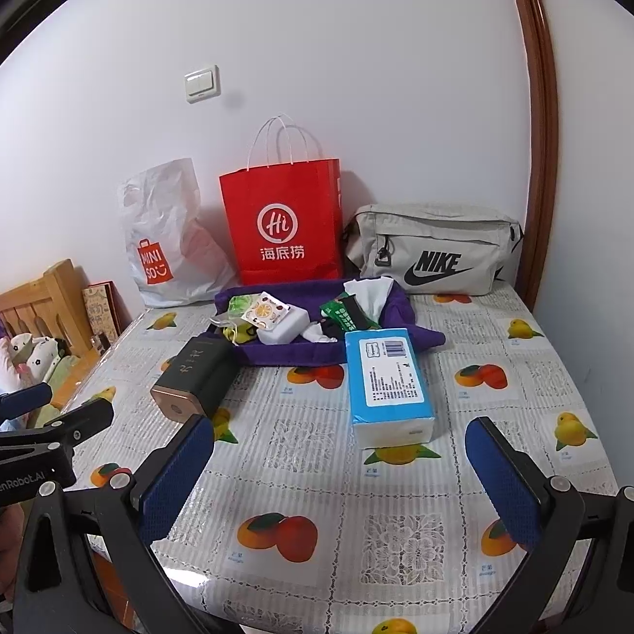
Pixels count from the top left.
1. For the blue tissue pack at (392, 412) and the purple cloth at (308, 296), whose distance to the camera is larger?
The purple cloth.
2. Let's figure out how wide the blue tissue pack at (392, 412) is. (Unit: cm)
Around 8.8 centimetres.
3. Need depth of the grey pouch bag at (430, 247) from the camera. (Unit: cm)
Around 56.1 centimetres.
